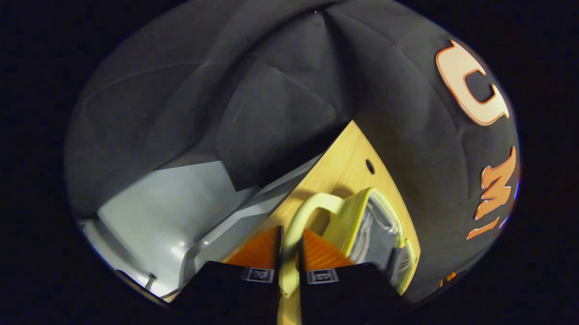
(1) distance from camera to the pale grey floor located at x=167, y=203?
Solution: 663 mm
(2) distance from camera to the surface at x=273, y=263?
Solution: 78 mm
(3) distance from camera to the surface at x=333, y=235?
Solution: 166 mm
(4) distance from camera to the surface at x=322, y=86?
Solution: 504 mm
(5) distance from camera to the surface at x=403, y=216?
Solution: 514 mm
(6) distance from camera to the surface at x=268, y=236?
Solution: 120 mm
